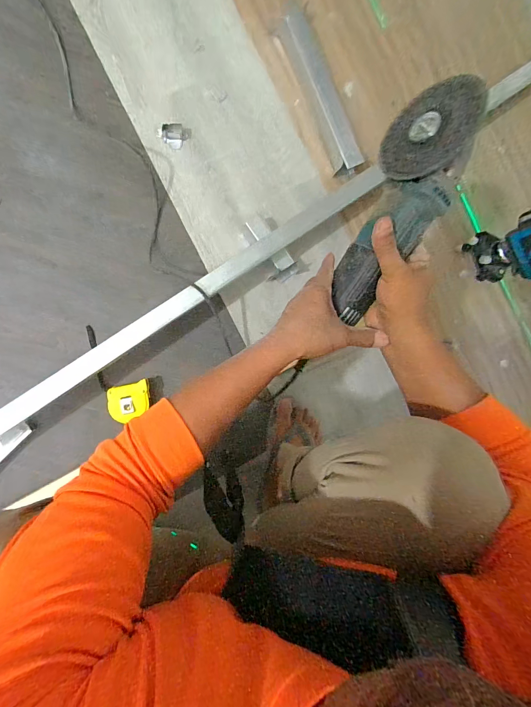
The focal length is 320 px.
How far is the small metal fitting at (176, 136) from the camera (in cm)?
65.0
